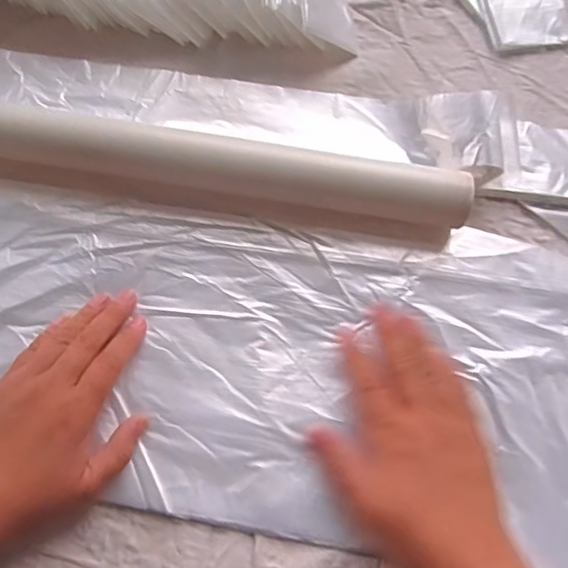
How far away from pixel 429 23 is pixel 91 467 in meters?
0.420

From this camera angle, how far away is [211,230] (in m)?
0.387

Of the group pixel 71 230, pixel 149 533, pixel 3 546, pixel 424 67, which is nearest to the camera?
pixel 3 546

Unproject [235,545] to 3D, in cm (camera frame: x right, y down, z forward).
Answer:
(-3.2, 15.3, 34.4)

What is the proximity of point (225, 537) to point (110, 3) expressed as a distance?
383mm

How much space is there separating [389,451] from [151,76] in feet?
1.025

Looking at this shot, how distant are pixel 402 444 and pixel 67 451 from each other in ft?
0.627

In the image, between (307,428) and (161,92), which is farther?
(161,92)

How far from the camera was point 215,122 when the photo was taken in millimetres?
414

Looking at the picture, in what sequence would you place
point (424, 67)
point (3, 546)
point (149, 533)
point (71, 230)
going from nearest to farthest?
point (3, 546) → point (149, 533) → point (71, 230) → point (424, 67)

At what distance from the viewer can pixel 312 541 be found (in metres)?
0.346

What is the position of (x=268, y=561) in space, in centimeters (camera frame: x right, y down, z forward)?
(-1.2, 16.0, 34.4)

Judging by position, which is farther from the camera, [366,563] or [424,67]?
[424,67]

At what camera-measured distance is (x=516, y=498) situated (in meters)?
0.365

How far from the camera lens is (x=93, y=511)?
339 mm

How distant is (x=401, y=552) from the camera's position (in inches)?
12.70

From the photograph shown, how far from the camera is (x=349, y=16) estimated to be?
0.447 m

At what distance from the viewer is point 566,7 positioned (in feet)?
1.539

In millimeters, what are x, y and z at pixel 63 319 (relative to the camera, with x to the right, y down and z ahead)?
(-145, 22, 352)

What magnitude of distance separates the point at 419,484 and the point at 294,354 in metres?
0.103

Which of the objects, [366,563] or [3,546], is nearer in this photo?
[3,546]

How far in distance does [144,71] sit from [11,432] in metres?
0.277

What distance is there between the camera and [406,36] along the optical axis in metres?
0.456
